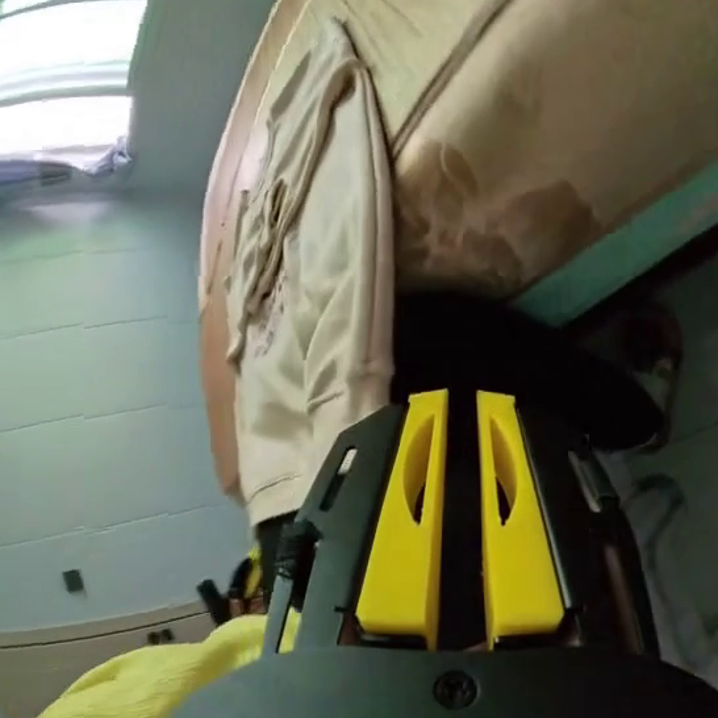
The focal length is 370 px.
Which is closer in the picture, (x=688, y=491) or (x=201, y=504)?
(x=688, y=491)

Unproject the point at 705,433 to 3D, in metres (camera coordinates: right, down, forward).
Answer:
(0.666, 0.125, 0.490)

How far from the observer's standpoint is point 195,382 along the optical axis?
232.9 centimetres

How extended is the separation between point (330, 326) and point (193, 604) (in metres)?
2.27

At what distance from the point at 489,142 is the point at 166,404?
241.0cm

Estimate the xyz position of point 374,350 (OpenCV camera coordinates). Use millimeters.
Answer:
(12, -7, 295)

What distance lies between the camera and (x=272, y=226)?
2.044 feet

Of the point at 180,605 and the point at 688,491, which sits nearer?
the point at 688,491

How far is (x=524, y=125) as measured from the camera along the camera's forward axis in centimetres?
20.8

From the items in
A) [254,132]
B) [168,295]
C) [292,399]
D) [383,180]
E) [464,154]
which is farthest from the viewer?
[168,295]

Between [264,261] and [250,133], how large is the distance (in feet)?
2.34

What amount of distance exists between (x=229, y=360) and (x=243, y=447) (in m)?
0.23

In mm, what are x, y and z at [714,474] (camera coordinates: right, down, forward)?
(687, 209, 465)

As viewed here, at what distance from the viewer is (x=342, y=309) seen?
35.4 centimetres

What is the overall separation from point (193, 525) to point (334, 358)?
2156 mm

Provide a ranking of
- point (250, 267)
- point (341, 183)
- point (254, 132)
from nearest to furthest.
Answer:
1. point (341, 183)
2. point (250, 267)
3. point (254, 132)

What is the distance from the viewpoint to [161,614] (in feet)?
5.67

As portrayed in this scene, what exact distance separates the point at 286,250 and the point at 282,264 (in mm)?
44

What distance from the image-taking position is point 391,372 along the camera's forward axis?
292 millimetres

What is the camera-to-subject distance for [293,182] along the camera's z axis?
1.854 ft

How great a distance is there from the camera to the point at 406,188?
30.1 centimetres

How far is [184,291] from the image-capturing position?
2.52 m

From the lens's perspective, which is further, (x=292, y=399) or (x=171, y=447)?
(x=171, y=447)
